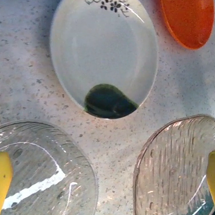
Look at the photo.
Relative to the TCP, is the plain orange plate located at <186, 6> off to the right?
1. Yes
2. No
1. Yes
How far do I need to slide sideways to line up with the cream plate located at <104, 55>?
Left 0.6 centimeters
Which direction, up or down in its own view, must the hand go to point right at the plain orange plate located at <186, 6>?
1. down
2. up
2. up
